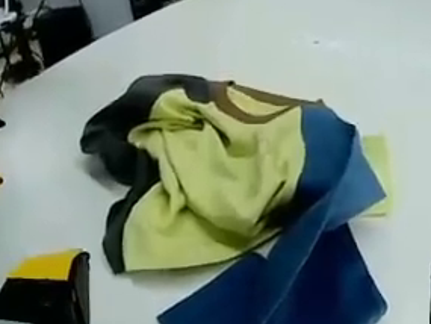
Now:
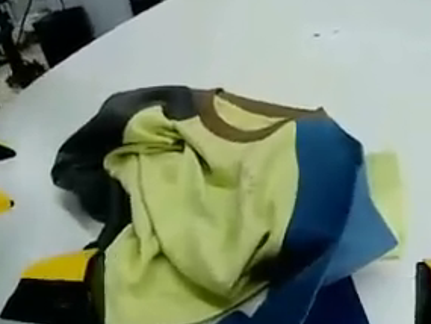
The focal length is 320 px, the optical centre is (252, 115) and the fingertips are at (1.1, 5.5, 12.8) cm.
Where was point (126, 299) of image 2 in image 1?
[157, 241]
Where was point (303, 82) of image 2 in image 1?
[304, 79]
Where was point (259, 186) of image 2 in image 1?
[274, 151]
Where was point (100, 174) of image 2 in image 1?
[127, 145]
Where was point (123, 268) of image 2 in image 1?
[154, 216]
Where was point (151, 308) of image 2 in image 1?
[179, 249]
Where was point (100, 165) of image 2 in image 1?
[125, 138]
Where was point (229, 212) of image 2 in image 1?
[249, 173]
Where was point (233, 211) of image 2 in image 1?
[253, 172]
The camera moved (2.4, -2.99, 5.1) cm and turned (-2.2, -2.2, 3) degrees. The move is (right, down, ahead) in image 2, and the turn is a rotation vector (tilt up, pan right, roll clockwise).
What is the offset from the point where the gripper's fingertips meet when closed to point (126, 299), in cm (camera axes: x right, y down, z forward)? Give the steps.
Match in image 1: (157, 241)
Lens distortion: too large to triangulate
Estimated depth ≈ 16.8 cm
Right of the camera ≈ -8.1 cm
Down from the camera ≈ 11.7 cm
From the fingertips = (right, down, depth) − fingertips = (-8.1, 11.7, 16.8) − (1.1, 5.5, 12.8) = (-9.2, 6.2, 4.0) cm
Would the fingertips close on that exact spot? no
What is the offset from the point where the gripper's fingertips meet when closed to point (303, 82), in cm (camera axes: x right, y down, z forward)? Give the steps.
Match in image 1: (304, 79)
Lens distortion: small
Corrected for the turn = (304, 79) rotated by (2.2, 2.2, -3) degrees = (315, 63)
Shift in y = 63 − 82 = -19 px
Pixels from centre = 63 − 115 = -52 px
Depth = (focal length × move down − pixels from centre × move ahead) ÷ shift = (320 × (-2.99) − (-52) × 5.1) ÷ (-19) = (-956.8 − (-265.2)) ÷ (-19) = -691.6 ÷ (-19) = 36.4 cm
Right of the camera = (x − centre x) × depth ÷ focal length = (303 − 252) × 36.4 ÷ 320 = 5.8 cm
Down from the camera = (y − centre y) × depth ÷ focal length = (82 − 115) × 36.4 ÷ 320 = -3.8 cm
From the fingertips = (right, down, depth) − fingertips = (5.8, -3.8, 36.4) − (1.1, 5.5, 12.8) = (4.7, -9.3, 23.6) cm
Would the fingertips close on that exact spot? no
